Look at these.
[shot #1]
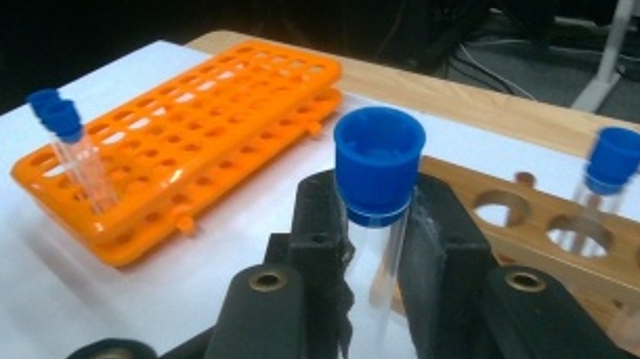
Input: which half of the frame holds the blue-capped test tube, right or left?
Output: left
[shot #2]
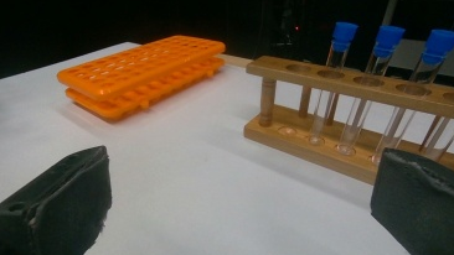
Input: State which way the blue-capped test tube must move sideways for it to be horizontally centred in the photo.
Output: left
